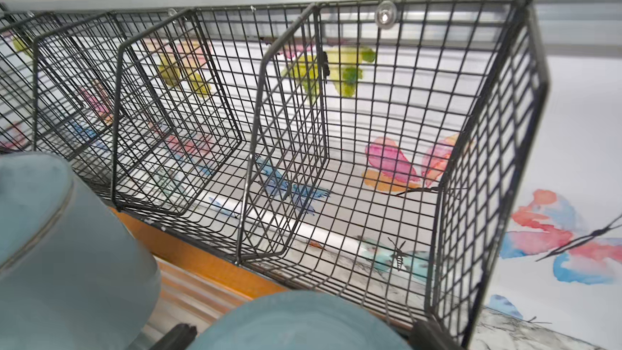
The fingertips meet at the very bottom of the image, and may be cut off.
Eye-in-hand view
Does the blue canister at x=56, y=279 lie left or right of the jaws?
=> left
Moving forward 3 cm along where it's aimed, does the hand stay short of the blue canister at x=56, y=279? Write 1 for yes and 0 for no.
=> 0
